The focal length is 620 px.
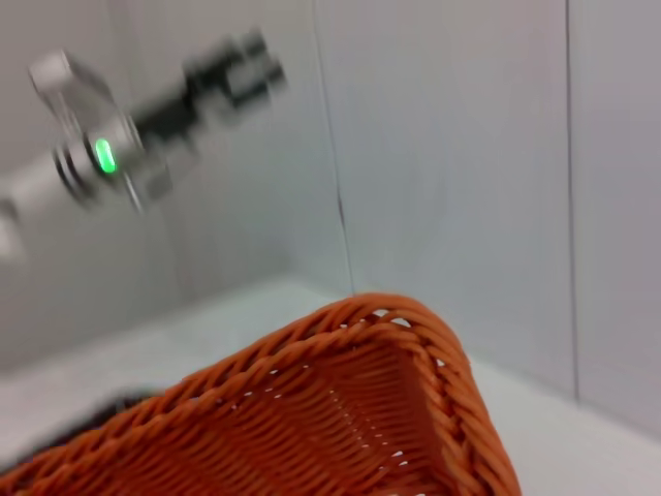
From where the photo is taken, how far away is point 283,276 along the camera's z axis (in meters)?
1.028

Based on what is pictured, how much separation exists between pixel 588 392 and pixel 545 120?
25.1cm

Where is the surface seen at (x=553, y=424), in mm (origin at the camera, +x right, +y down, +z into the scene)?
(197, 160, 577)

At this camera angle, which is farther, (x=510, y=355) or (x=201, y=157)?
(x=201, y=157)

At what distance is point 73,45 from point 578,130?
95.2 cm

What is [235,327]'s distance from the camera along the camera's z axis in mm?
930

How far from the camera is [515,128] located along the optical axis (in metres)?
0.564

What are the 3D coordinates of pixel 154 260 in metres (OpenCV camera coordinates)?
(-0.369, 0.023, 1.266)

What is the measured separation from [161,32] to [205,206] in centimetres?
31.6

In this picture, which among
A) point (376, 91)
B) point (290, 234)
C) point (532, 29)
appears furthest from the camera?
point (290, 234)

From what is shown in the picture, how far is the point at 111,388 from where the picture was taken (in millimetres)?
819

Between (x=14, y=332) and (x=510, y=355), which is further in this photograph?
(x=14, y=332)

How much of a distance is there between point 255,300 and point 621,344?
610mm

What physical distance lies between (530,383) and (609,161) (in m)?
0.250

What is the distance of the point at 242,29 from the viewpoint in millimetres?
903

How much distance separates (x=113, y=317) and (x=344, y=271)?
0.587 metres

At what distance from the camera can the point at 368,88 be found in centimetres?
71.7

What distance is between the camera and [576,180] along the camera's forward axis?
527mm

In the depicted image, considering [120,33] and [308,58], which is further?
[120,33]

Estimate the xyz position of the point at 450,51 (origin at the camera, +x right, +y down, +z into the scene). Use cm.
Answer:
(10.8, -18.9, 59.9)

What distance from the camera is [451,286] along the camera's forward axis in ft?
2.289

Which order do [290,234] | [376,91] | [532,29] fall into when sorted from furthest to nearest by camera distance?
[290,234] > [376,91] > [532,29]

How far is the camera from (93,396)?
804mm
